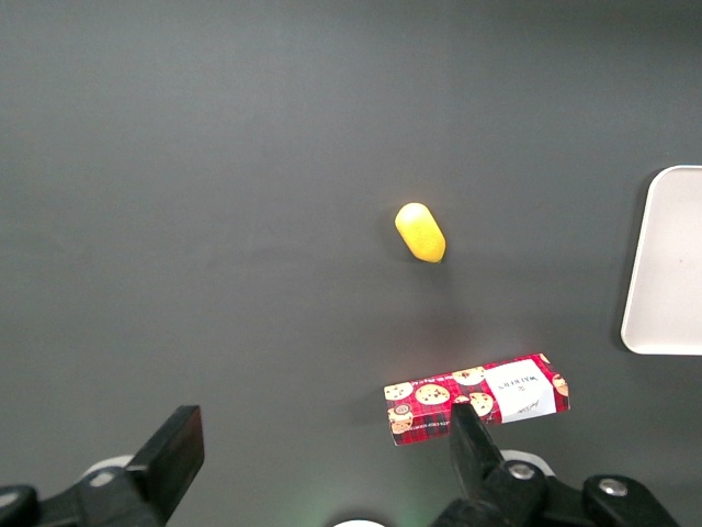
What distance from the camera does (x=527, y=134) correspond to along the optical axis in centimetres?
54.8

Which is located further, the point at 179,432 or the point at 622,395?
the point at 622,395

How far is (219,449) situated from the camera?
0.671 meters

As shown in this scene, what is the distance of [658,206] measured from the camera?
564 mm

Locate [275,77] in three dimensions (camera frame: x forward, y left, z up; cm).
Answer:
(53.5, 9.9, 24.2)

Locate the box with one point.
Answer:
[477,399]

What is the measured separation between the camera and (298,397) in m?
0.643

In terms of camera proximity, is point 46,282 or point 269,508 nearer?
point 46,282

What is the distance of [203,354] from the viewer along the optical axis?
2.062ft

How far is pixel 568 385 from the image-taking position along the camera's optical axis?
24.56 inches

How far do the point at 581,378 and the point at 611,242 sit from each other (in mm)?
205

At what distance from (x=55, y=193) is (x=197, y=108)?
0.760 feet

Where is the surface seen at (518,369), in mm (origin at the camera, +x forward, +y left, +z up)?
(588, -228, -139)

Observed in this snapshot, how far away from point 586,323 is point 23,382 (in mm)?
837

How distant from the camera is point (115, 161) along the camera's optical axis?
56.4cm

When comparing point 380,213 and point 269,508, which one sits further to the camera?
point 269,508

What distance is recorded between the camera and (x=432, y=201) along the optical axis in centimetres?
57.1

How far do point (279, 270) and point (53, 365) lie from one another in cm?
37.4
